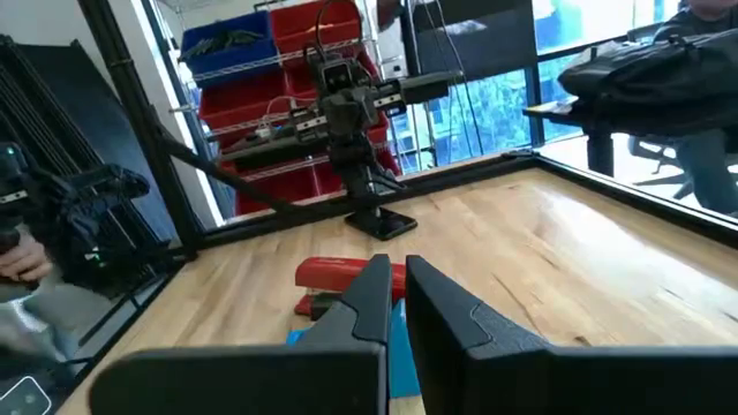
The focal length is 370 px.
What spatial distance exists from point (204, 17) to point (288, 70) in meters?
0.96

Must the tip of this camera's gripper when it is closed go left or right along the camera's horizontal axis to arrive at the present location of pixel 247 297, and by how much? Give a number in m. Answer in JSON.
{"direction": "left", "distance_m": 0.187}

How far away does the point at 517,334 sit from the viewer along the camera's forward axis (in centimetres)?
6.1

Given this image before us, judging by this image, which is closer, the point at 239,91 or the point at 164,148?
the point at 164,148

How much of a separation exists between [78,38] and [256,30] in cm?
127.9

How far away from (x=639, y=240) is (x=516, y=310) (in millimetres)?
201

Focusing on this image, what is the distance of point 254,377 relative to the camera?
0.111 ft

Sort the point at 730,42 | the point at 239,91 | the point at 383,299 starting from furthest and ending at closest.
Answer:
the point at 239,91
the point at 730,42
the point at 383,299

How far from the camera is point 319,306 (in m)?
0.38

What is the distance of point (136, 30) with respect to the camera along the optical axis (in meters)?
2.68

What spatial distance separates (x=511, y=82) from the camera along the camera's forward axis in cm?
343.4

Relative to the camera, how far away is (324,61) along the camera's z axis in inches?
23.74

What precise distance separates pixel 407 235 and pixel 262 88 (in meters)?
2.24

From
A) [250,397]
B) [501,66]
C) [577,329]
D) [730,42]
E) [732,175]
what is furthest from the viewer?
[501,66]

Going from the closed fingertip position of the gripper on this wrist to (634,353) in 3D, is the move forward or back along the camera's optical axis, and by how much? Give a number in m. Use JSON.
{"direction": "back", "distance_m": 0.075}

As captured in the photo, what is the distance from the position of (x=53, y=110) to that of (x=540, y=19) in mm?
3797

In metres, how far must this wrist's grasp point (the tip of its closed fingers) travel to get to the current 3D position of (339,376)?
0.08

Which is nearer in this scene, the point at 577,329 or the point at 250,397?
the point at 250,397

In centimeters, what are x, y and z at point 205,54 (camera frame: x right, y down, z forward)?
(-109.3, -102.5, 245.6)

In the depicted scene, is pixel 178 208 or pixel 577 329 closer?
pixel 577 329

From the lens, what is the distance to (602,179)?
61.1 centimetres

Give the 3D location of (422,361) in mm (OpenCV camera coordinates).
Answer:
(11, 33, 79)

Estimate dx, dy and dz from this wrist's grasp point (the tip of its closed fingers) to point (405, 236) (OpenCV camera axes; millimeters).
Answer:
(49, 29, 498)

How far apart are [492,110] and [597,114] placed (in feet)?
7.46

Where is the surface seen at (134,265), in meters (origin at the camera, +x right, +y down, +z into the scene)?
(-0.513, 0.126, 0.801)

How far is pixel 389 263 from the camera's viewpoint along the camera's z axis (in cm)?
9.8

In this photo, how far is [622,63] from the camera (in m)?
1.23
